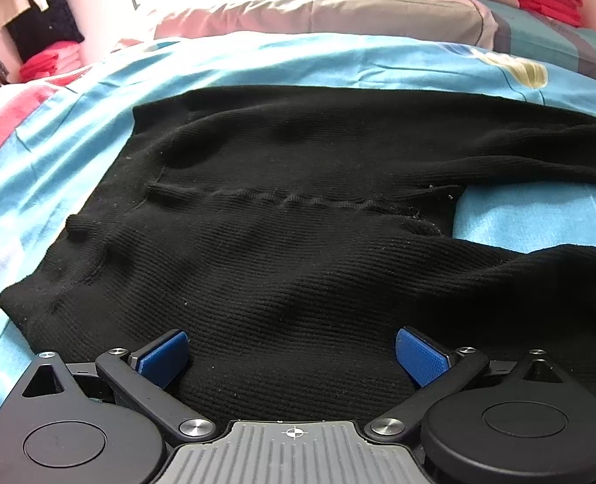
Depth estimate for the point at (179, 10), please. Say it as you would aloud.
Seventy-two centimetres
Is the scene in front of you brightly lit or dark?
Brightly lit
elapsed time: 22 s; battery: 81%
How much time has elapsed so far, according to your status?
22 seconds
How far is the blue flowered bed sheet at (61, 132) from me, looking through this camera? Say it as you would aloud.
Thirty-one centimetres
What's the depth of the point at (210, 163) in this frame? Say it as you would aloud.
Twenty-four centimetres
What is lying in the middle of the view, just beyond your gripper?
A black ribbed garment
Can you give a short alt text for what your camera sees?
A robot gripper with blue finger pads reaches toward black ribbed clothing spread on a bed.
